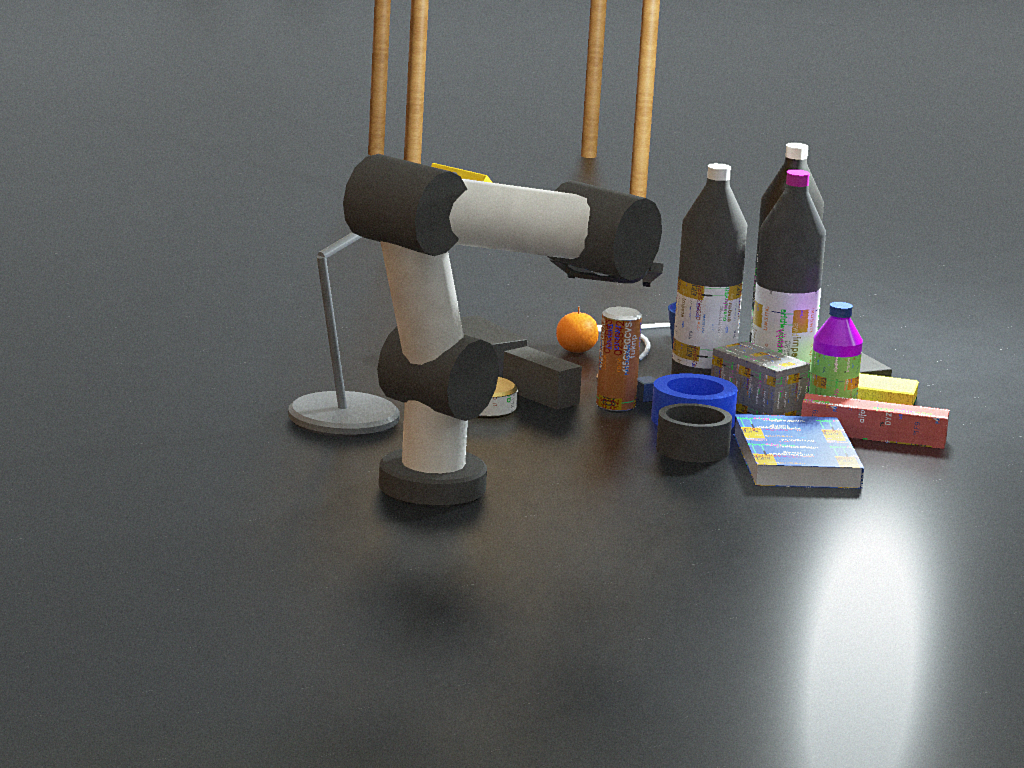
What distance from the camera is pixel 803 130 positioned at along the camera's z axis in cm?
587.9

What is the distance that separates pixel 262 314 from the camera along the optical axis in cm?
455.2

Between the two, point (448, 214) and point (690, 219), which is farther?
point (690, 219)

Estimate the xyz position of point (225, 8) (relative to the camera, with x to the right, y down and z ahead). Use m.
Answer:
(-0.604, -0.792, 6.672)

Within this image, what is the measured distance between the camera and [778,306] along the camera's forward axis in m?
4.25

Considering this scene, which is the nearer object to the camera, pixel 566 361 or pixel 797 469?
pixel 797 469

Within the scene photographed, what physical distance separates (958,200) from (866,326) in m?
0.84

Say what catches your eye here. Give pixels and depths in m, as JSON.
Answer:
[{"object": "sponge", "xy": [887, 389], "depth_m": 4.286}, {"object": "can", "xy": [619, 359], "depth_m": 4.184}]

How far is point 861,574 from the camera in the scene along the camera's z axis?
3.69 meters

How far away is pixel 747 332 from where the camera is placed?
4.60 meters

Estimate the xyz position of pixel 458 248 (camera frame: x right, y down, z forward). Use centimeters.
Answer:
(-8.4, -21.2, 495.3)

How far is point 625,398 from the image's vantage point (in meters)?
4.20

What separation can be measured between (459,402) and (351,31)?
9.312ft

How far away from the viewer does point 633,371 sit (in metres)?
4.20

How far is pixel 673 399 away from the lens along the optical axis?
13.579 ft

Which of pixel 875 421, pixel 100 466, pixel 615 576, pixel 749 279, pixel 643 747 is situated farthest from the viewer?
pixel 749 279

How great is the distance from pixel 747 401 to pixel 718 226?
237 mm

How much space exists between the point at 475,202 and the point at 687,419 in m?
0.55
